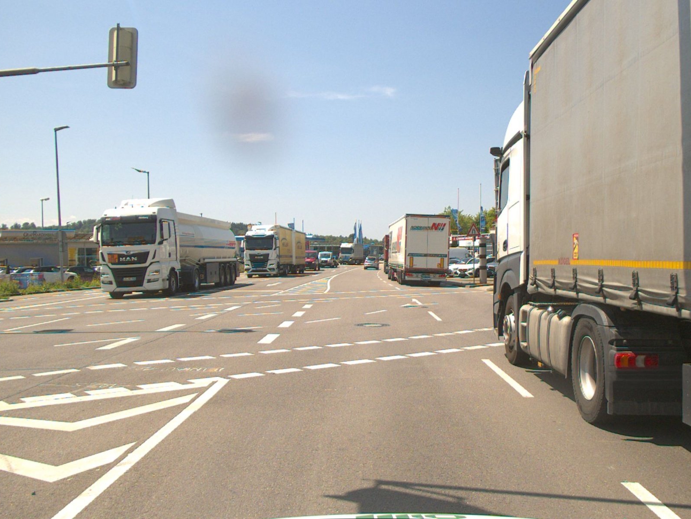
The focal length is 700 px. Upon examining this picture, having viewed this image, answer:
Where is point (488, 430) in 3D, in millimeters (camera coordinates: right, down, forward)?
(1273, 1455, 6192)

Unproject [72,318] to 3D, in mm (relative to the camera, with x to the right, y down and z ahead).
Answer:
(-7056, 1457, 18361)

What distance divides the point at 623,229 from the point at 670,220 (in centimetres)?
83

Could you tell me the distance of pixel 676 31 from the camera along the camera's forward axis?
188 inches

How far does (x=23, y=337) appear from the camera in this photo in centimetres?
1435

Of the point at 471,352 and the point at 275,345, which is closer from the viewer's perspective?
the point at 471,352

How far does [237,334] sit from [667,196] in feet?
33.9

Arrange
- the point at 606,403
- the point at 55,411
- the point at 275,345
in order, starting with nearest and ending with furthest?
the point at 606,403 → the point at 55,411 → the point at 275,345

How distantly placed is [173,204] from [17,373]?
2115 cm

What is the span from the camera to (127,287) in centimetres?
2785

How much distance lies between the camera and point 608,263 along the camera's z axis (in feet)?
19.8

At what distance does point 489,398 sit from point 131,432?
374 cm

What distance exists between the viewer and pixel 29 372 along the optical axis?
9373 mm

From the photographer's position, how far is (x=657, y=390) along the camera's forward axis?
5.49 metres

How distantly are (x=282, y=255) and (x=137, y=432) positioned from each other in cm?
5150

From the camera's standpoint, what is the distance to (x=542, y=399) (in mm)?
7529

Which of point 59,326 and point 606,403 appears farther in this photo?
point 59,326

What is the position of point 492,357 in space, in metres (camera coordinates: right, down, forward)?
(2.30, 1.45, 10.77)

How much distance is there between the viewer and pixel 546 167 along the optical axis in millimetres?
8257

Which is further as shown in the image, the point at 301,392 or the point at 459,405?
the point at 301,392

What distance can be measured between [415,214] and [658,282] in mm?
34077

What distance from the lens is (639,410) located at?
18.1 ft

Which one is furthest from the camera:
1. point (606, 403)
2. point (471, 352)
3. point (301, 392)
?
point (471, 352)
